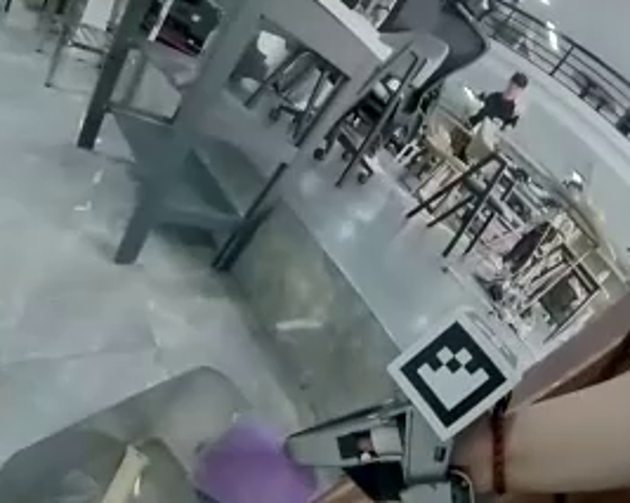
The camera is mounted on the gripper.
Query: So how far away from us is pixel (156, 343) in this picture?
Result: around 76.2 cm
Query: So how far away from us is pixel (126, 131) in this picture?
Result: around 109.4 cm
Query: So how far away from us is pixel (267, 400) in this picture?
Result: around 87.6 cm
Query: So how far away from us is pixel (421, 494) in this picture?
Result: around 24.6 cm
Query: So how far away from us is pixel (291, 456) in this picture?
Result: around 30.4 cm
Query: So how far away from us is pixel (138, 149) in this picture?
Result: around 103.5 cm
